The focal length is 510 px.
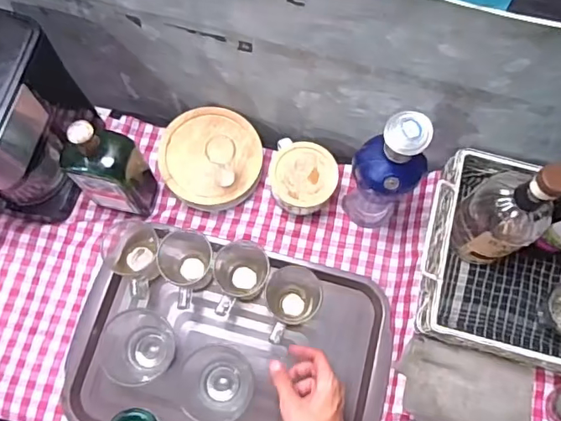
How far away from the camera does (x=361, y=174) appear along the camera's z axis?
64.6 cm

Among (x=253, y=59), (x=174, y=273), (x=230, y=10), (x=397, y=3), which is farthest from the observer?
(x=174, y=273)

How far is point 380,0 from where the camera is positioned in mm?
509

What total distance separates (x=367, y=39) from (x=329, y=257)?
33.8 centimetres

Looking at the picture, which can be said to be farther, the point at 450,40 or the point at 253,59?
the point at 253,59

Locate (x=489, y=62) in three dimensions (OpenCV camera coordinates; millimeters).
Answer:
(222, -157, 543)

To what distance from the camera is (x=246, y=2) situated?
55.7 cm

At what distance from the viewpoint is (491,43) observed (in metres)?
0.518

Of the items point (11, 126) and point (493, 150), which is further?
point (493, 150)

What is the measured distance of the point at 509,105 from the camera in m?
0.608

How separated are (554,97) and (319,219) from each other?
1.166ft

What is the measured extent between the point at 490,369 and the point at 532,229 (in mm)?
192

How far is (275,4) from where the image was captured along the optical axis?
0.548 metres

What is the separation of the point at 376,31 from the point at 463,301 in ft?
1.266

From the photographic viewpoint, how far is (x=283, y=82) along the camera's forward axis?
68.1cm

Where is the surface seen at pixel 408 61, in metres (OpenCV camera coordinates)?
(0.145, -0.168, 0.577)

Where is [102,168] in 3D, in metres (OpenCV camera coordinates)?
(-0.221, -0.053, 0.635)

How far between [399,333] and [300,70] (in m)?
0.385

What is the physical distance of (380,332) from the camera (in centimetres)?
73.1

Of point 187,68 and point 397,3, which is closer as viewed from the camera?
point 397,3

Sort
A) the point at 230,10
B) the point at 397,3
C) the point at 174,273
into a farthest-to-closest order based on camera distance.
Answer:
the point at 174,273 > the point at 230,10 > the point at 397,3

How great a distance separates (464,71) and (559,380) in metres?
0.423

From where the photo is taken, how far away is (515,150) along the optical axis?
2.289 feet
